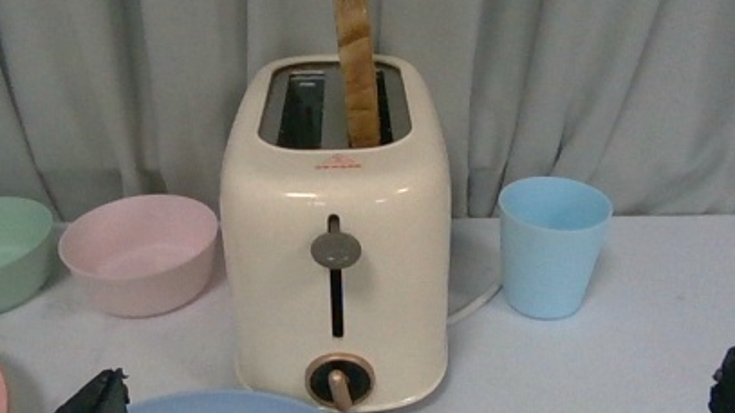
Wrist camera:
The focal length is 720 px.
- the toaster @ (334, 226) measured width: 12.0 cm
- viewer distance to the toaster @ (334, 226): 35.9 cm
